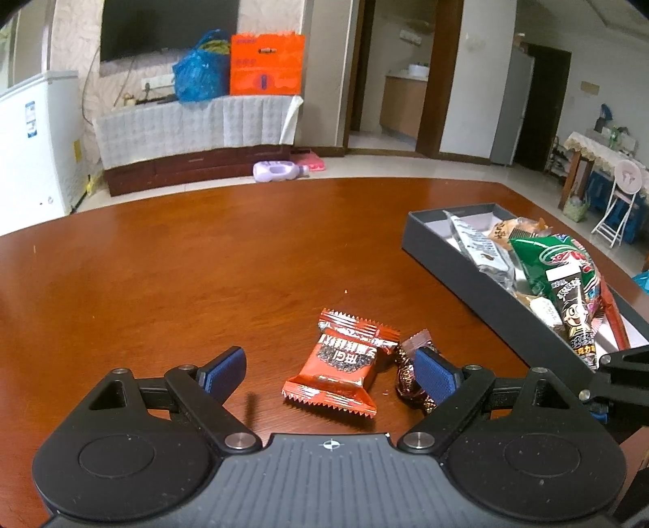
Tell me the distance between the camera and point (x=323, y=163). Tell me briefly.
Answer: Close to 1920 mm.
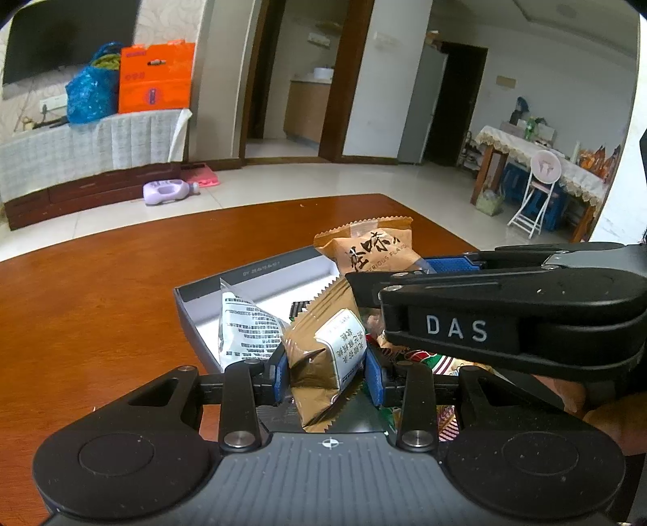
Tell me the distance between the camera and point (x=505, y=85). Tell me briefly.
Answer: Close to 3074 mm.
